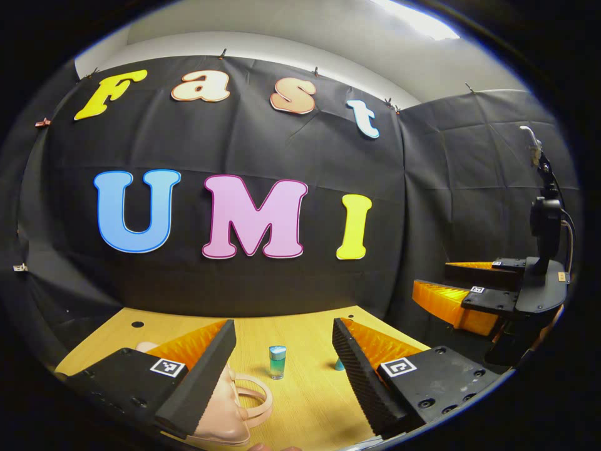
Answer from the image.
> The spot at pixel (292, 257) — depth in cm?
71.7 cm.
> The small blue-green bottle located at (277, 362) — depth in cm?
36.5 cm.
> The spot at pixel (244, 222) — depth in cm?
64.5 cm.
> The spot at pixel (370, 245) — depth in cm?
83.7 cm.
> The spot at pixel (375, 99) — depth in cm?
89.0 cm.
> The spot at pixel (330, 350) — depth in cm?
53.2 cm.
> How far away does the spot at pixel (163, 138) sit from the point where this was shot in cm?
53.5 cm.
